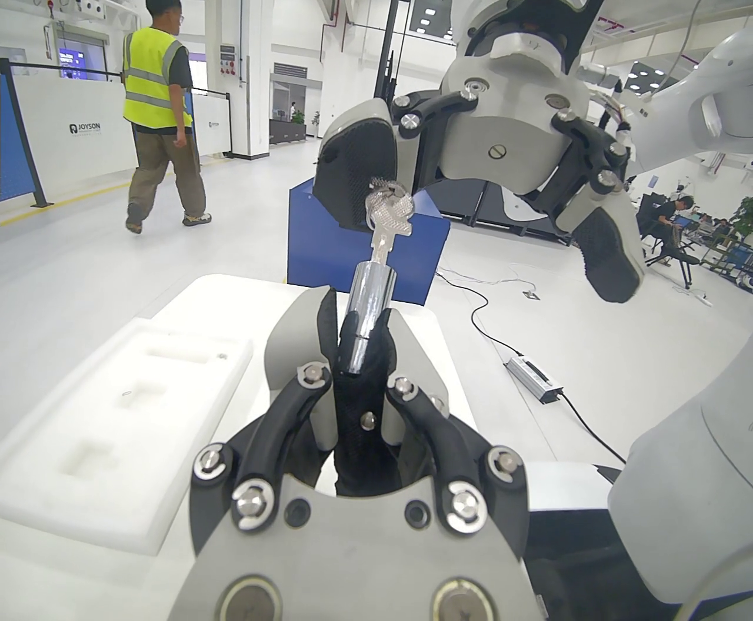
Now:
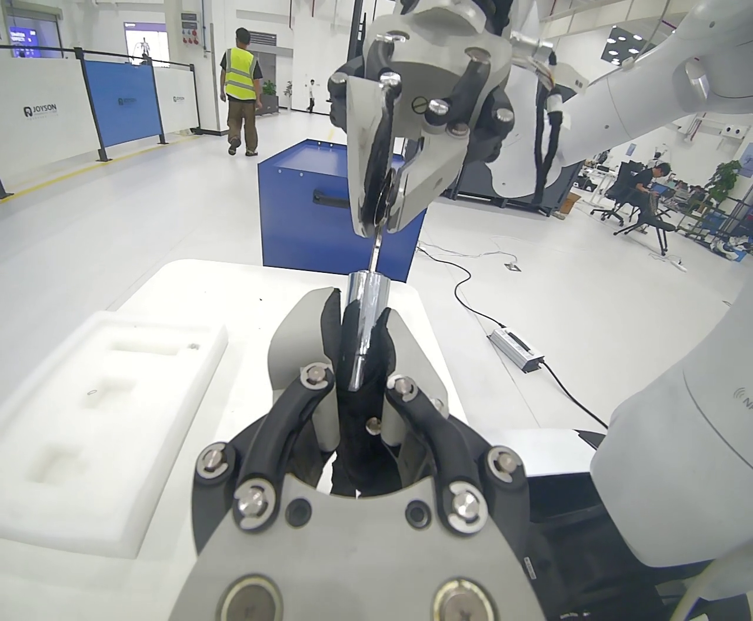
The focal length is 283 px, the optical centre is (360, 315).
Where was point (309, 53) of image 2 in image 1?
[337, 85]
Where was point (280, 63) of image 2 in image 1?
[309, 94]
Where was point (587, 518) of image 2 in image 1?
[604, 557]
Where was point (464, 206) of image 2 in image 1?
[483, 233]
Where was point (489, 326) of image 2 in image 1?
[506, 354]
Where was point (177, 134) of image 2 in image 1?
[211, 157]
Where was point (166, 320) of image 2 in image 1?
[197, 330]
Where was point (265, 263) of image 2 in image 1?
[289, 281]
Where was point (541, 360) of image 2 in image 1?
[559, 391]
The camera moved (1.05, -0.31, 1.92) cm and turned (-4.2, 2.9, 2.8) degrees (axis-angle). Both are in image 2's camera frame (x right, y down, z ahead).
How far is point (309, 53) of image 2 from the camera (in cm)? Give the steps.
Same point in image 1: (337, 85)
Lens distortion: too large to triangulate
Depth by eye ~ 539.1 cm
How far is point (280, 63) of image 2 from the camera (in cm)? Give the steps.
Same point in image 1: (309, 94)
Lens distortion: too large to triangulate
Depth by eye ~ 557.0 cm
